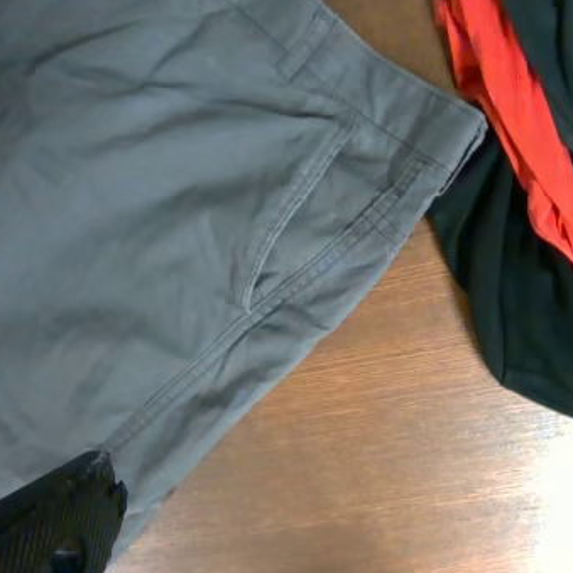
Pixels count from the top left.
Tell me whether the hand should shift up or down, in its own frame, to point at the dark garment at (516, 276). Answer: down
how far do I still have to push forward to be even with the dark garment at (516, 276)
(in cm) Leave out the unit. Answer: 23.0
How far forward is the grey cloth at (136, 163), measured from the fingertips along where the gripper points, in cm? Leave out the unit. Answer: 28.0
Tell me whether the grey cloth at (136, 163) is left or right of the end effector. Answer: left
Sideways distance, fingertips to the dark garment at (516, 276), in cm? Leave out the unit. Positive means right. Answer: 9.5
